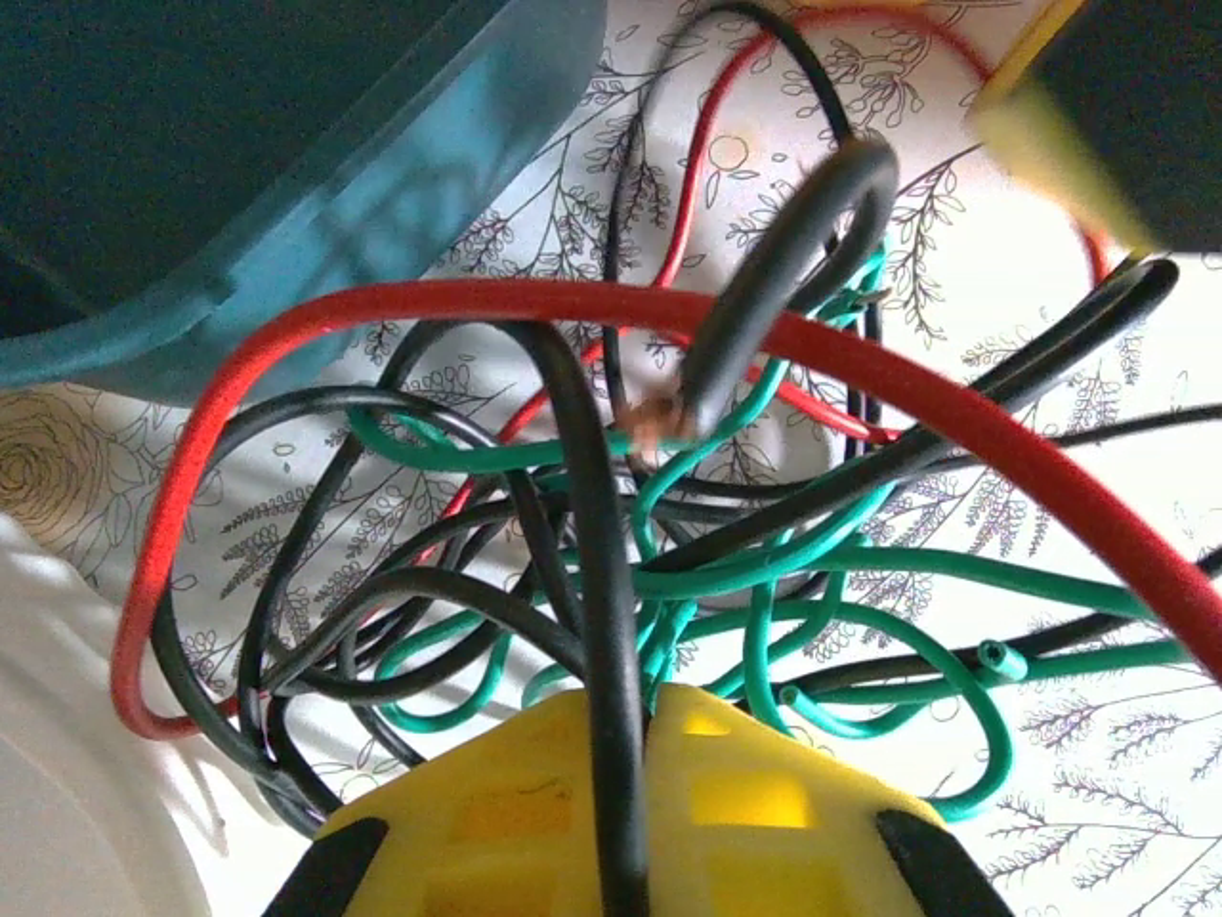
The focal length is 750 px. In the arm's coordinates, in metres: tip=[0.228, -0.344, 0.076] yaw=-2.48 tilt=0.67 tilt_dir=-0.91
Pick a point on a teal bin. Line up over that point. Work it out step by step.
Teal bin: pixel (218, 163)
Where the gripper would land: (631, 690)
Error right in the picture ≈ -0.092 m
Error up in the picture ≈ 0.118 m
Picture right, in the arm's axes = (cos(yaw), sin(yaw)) = (cos(-2.48), sin(-2.48)) = (-0.789, -0.614)
Picture up, in the arm's axes = (-sin(yaw), cos(yaw)) = (0.614, -0.789)
Move = error right · picture right + error up · picture up = -0.092 · (-0.789, -0.614) + 0.118 · (0.614, -0.789) = (0.145, -0.037) m
Goal = tip + move = (0.228, -0.344) + (0.145, -0.037) = (0.373, -0.381) m
Distance to move = √(0.145² + (-0.037)²) = 0.150 m
Already lined up (within 0.02 m)? 0.150 ≥ 0.02, so no
